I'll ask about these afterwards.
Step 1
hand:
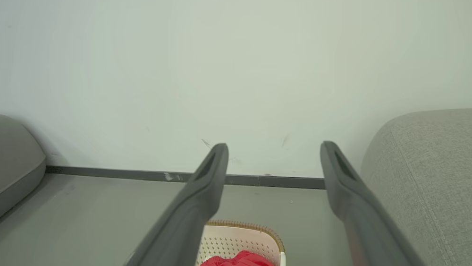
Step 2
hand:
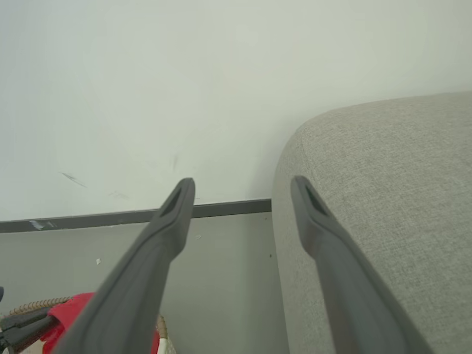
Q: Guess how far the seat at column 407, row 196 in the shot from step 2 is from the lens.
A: 180 mm
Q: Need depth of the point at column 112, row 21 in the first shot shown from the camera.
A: 649 mm
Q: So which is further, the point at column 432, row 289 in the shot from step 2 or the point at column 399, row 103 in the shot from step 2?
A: The point at column 399, row 103 in the shot from step 2
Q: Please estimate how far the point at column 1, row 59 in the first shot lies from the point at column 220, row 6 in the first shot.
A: 837 mm
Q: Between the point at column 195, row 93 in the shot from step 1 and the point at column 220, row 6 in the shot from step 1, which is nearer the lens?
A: The point at column 220, row 6 in the shot from step 1
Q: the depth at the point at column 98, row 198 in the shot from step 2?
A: 607 mm
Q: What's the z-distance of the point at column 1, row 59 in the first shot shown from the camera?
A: 864 mm
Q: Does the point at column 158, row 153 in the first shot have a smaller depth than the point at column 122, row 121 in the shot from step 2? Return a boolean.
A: False
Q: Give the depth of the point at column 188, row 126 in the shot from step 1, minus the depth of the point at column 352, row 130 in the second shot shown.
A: 500 mm
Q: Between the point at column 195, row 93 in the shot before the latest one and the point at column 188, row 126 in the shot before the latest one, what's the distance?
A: 126 mm
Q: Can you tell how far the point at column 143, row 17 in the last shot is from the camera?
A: 340 mm
